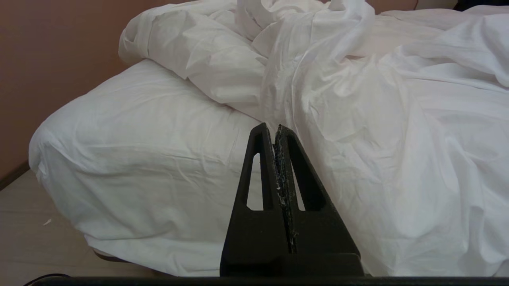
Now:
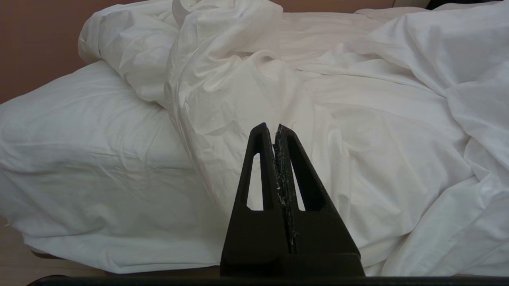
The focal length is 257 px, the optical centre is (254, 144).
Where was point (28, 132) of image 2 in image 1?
[101, 133]
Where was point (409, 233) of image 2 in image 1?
out of view
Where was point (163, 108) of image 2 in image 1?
[235, 110]
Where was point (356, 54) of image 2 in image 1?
[421, 57]
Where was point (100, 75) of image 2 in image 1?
[154, 75]
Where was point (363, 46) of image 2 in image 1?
[430, 49]
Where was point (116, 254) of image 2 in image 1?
[184, 259]
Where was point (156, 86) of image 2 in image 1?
[237, 88]
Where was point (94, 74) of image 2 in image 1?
[147, 74]
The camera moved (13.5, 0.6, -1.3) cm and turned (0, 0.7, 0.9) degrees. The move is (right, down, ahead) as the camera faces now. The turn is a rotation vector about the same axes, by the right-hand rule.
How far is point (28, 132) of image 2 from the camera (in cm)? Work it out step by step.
Same point in image 1: (101, 133)
Lens distortion: small
Corrected for the turn = (101, 133) rotated by (0, -0.7, -0.9) degrees = (97, 135)
Shift in x = 97 - 28 = 69 px
Pixels from centre = 97 - 254 = -157 px
Depth = (focal length * move right - pixels from centre * move ahead) / shift = (257 * 13.5 - (-157) * (-1.3)) / 69 = (3469.5 - 204.1) / 69 = 3265.4 / 69 = 47.3 cm
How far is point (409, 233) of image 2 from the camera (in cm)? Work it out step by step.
Same point in image 1: out of view, so can't triangulate
Estimated depth ~ 34.1 cm
